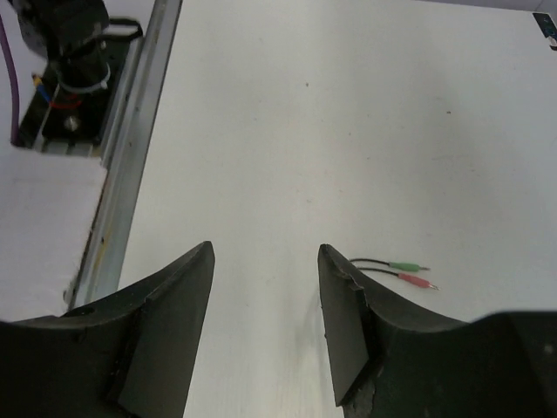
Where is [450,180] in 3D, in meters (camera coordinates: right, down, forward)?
(0.229, -0.038, 0.452)

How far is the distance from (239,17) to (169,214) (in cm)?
37.8

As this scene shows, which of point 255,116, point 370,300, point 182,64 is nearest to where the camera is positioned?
point 370,300

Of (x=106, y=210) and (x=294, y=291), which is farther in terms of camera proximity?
(x=106, y=210)

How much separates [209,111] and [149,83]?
0.335 feet

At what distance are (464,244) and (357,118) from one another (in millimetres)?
220

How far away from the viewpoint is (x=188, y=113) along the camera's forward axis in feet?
1.526

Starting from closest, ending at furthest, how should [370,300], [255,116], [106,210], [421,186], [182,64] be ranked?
[370,300] < [106,210] < [421,186] < [255,116] < [182,64]

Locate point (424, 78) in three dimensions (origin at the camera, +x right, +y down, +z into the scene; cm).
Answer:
(23.2, -20.8, 54.2)

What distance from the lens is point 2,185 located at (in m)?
0.391

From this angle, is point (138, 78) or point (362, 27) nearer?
point (138, 78)

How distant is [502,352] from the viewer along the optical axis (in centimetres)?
3.3

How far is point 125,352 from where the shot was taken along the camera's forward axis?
66 millimetres

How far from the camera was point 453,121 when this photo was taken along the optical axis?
50.3cm

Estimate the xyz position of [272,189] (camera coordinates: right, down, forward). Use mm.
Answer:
(-7, -23, 421)

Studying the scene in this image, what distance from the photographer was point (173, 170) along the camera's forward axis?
1.381 ft

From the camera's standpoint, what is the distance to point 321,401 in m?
0.317

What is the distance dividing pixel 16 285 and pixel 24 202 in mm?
97

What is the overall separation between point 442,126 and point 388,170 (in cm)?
12.7

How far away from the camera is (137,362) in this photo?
2.79 inches

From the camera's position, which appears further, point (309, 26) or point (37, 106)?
point (309, 26)

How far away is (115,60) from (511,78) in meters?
0.623

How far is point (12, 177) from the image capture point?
1.302ft
